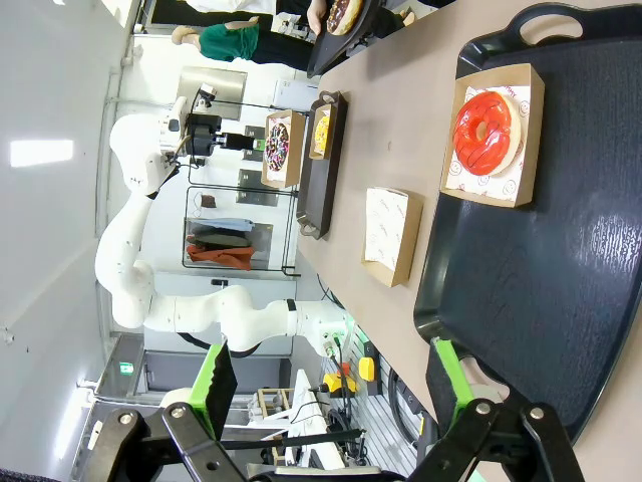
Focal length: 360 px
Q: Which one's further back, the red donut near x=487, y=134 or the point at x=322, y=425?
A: The point at x=322, y=425 sits farther back.
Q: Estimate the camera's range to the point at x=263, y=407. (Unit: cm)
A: I'd estimate 344.0 cm.
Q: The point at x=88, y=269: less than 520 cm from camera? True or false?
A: True.
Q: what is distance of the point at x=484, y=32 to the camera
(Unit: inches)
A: Its depth is about 14.8 in.
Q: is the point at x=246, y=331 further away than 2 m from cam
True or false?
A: False.
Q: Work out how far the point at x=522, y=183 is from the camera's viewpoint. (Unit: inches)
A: It's roughly 12.0 in from the lens.
